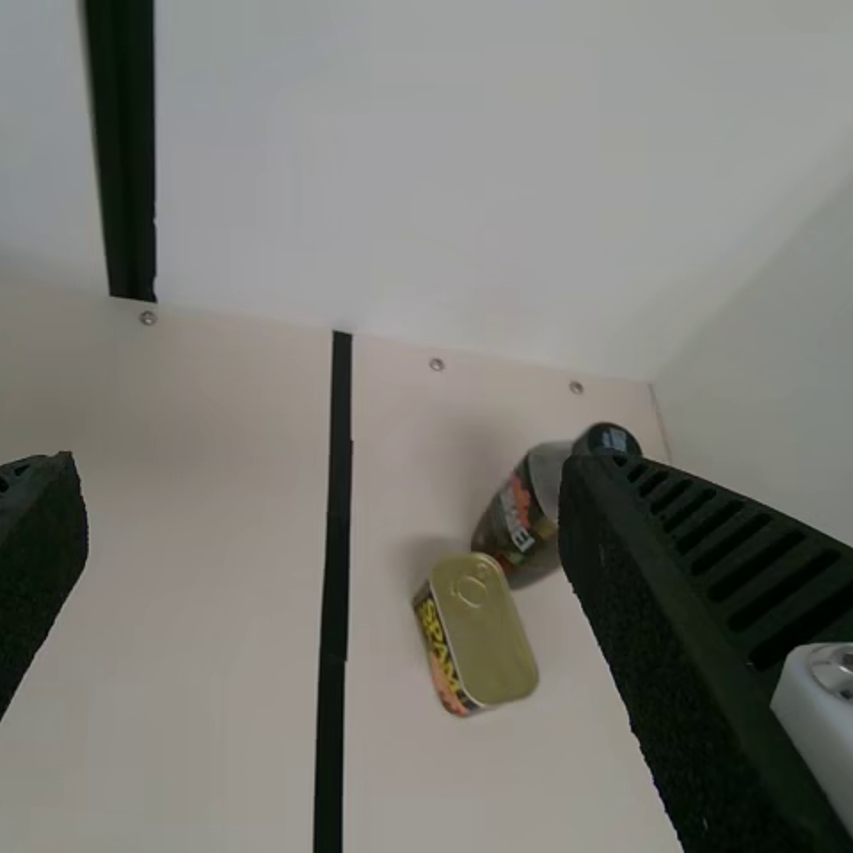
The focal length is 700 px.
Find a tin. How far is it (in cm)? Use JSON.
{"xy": [478, 635], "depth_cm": 45.8}
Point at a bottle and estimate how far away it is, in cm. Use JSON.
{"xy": [518, 516], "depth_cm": 46.0}
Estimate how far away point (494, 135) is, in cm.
47.1
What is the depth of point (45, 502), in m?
0.10
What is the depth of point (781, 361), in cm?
53.8
